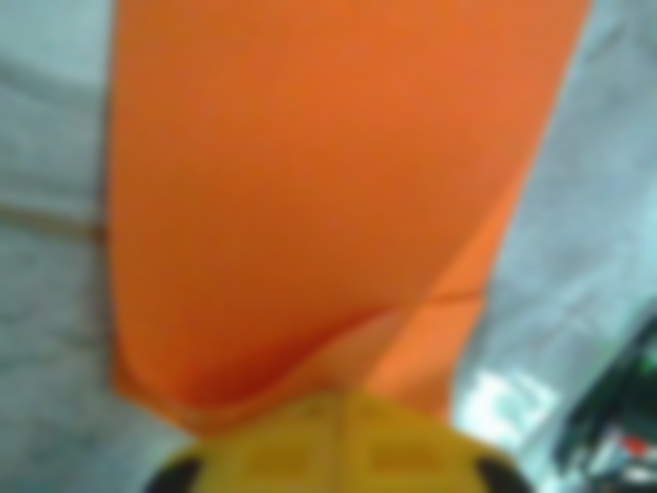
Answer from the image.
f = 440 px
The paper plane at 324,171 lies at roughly 6.6 centimeters from the camera.
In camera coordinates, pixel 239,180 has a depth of 5.7 centimeters.
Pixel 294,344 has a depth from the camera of 7.6 centimeters.
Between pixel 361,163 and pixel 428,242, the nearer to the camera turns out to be pixel 361,163.
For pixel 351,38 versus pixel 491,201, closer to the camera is pixel 351,38.
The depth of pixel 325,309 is 7.8 centimeters.
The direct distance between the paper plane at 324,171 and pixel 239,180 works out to 1.4 centimeters.
